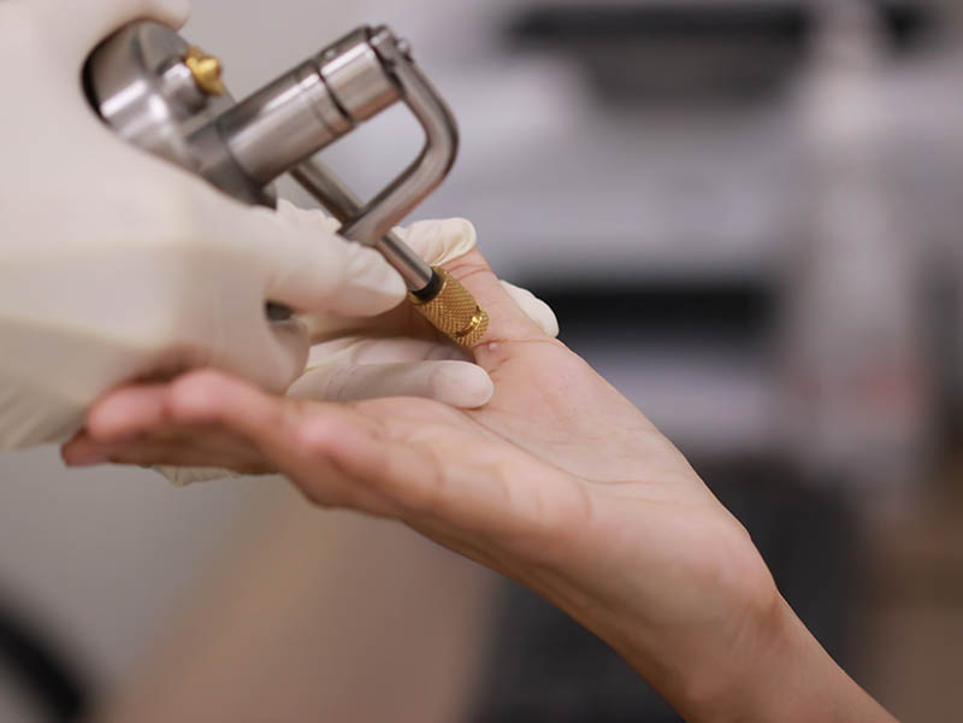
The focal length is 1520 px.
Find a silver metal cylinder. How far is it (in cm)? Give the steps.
Location: (308, 107)
Opposite edges: (234, 156), (380, 62)
Size in pixels = √((380 - 234)² + (156 - 62)²) = 174 px
Real size ≈ 4.3 cm
Depth = focal length × real size / size in pixels = 1520 × 4.3 / 174 = 37.6 cm
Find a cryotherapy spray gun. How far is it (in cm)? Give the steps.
Location: (290, 137)
Opposite edges: (99, 47), (485, 315)
Size in pixels = √((485 - 99)² + (315 - 47)²) = 470 px
Real size ≈ 11.6 cm
Depth = focal length × real size / size in pixels = 1520 × 11.6 / 470 = 37.5 cm
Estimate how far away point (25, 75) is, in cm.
36.0
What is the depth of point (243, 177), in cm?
38.1
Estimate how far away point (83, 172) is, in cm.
35.4
